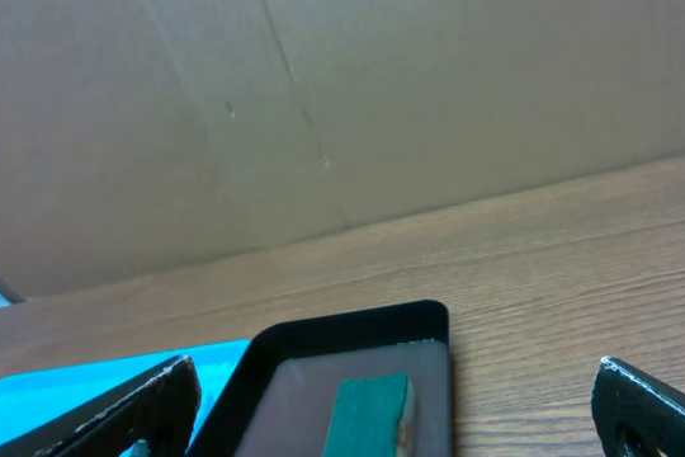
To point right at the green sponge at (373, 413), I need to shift 1.5 cm left and 16.8 cm down.
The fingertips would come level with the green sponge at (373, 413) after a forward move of 13.6 cm.
